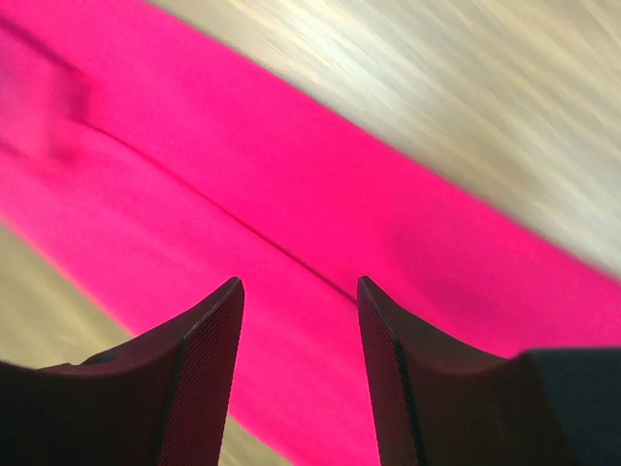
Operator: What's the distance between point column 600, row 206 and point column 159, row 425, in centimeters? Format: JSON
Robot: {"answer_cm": 17.7}
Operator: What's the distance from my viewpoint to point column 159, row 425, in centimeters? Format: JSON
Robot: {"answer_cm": 6.8}
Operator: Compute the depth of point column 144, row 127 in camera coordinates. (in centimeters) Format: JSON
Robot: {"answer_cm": 23.4}
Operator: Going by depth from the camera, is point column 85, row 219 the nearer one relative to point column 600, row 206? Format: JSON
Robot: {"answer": false}
